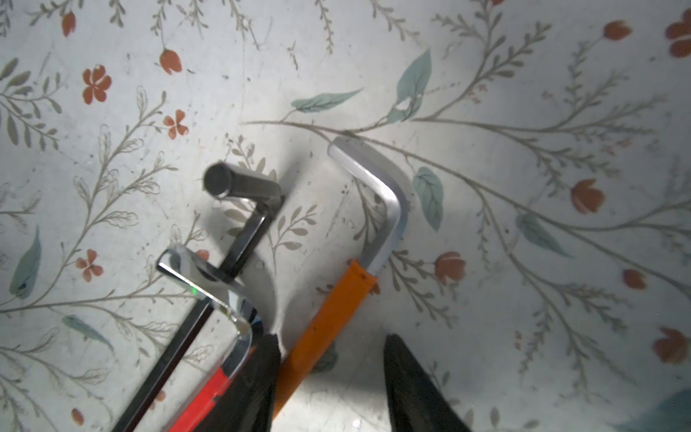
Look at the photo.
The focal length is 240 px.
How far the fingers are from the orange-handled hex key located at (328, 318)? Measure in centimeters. The orange-handled hex key located at (328, 318) sits 1.4 centimeters from the gripper's fingertips.
